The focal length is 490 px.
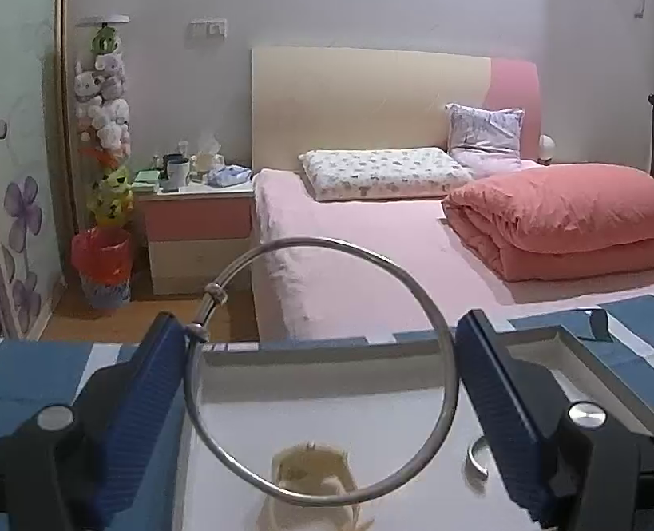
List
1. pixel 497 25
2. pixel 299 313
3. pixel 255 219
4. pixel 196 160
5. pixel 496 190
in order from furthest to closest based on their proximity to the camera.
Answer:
pixel 497 25, pixel 196 160, pixel 255 219, pixel 496 190, pixel 299 313

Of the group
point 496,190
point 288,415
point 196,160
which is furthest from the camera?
point 196,160

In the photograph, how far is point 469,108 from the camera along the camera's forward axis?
221.5 centimetres

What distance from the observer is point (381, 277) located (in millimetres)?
1297

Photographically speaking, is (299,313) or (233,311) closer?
(299,313)

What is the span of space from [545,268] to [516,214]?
182mm

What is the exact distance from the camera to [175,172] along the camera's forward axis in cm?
196.1

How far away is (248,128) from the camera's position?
2.17m

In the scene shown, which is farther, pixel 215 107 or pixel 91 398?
pixel 215 107

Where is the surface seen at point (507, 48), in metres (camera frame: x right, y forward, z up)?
(0.950, 2.249, 1.104)

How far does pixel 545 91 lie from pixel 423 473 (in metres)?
2.59

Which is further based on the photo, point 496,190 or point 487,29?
point 487,29

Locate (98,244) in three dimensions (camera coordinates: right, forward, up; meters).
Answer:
(-0.931, 1.854, 0.064)

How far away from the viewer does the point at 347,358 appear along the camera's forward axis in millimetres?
401

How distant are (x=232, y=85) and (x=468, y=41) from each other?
46.83 inches

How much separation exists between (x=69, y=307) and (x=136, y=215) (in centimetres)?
49.6

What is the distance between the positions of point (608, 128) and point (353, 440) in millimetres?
2929

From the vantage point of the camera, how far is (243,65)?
2056 mm

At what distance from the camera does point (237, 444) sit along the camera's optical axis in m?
0.33

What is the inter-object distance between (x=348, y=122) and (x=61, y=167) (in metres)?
1.34

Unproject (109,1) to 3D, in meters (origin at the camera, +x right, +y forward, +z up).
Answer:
(-0.989, 1.809, 1.154)

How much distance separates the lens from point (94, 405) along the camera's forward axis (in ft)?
0.27

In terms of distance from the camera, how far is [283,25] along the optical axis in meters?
2.02
